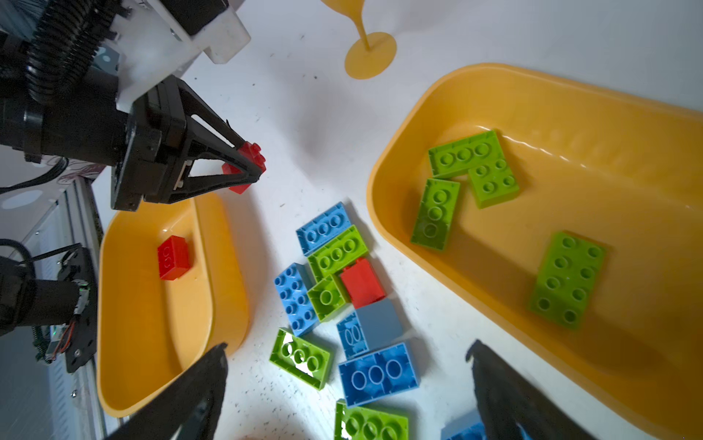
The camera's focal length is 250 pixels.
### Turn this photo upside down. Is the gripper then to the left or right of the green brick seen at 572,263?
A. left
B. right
B

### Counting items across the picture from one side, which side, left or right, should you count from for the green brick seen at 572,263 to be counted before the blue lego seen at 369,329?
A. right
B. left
A

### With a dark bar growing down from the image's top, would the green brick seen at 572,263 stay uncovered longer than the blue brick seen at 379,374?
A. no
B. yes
A

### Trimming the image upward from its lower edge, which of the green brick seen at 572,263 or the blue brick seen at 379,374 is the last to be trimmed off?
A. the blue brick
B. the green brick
B

